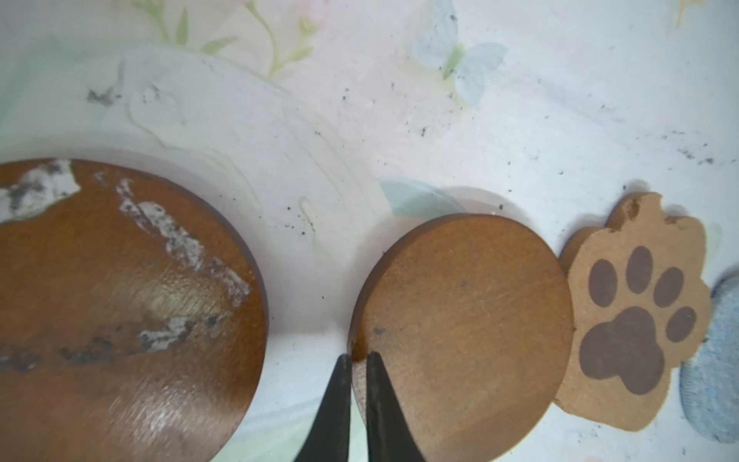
fingertips to the scratched brown disc @ column 463, row 313 under 0.11 m?
(1) Yes
(2) No
(1) Yes
From the fingertips, how far forward (along the gripper axis) is the tan cork paw-shaped coaster @ column 632, row 263?
(1) 0.05 m
(2) 0.08 m
(1) 0.05 m
What planar move lines the claw up with the tan cork paw-shaped coaster @ column 632, row 263, no forward motion?
(1) left by 0.15 m; up by 0.01 m
(2) right by 0.15 m; up by 0.01 m
(2) right by 0.15 m; up by 0.01 m
